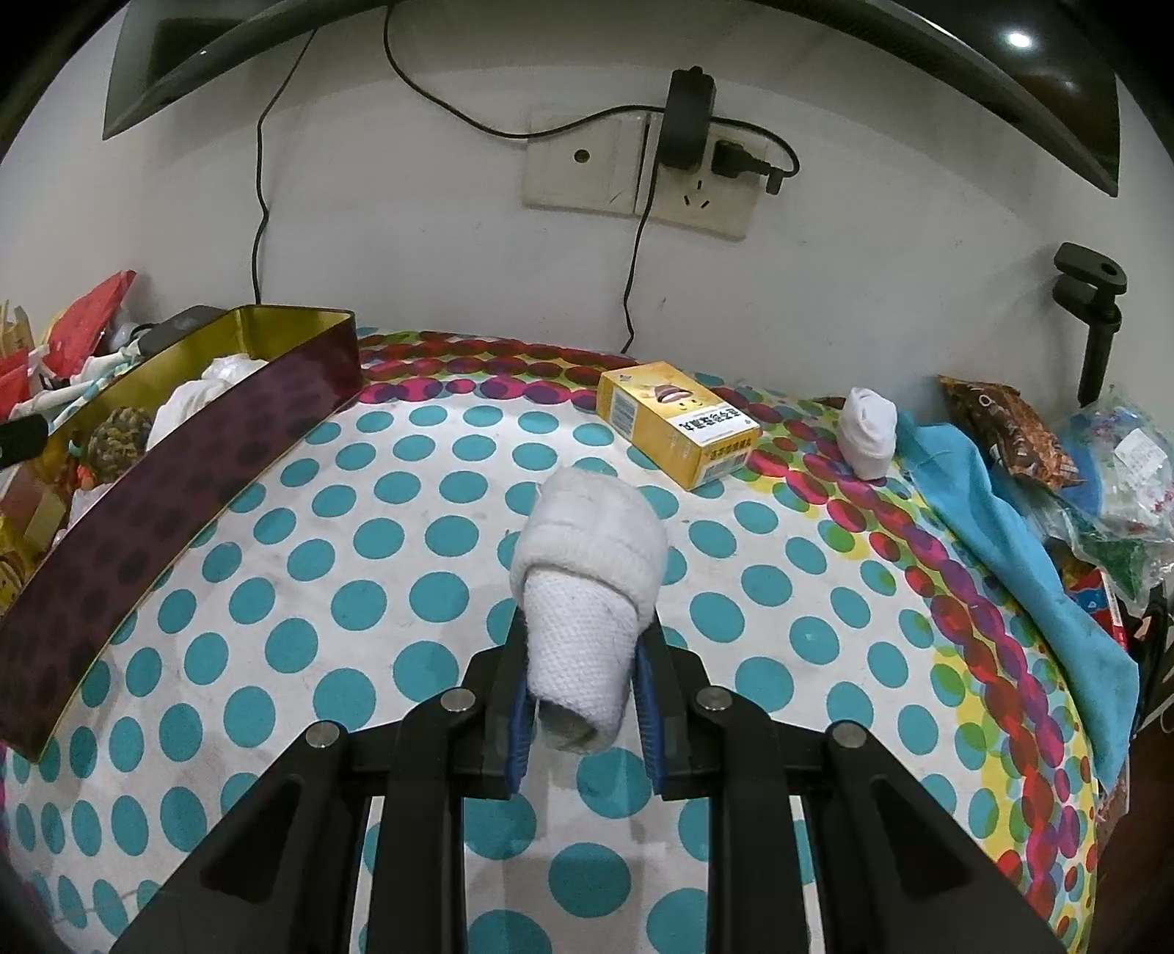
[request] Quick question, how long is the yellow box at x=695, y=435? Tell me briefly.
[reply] The actual length of the yellow box at x=695, y=435 is close to 96 millimetres.
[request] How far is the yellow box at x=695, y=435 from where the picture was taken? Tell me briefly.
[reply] The yellow box at x=695, y=435 lies at roughly 223 millimetres from the camera.
